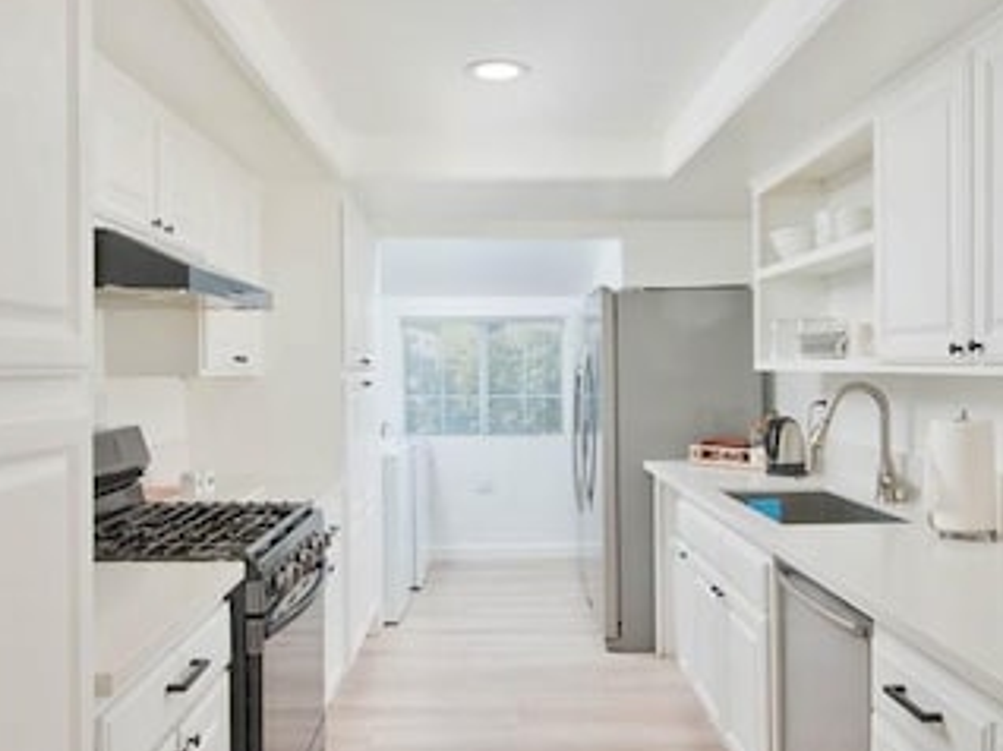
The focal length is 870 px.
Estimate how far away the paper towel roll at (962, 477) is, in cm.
221.9
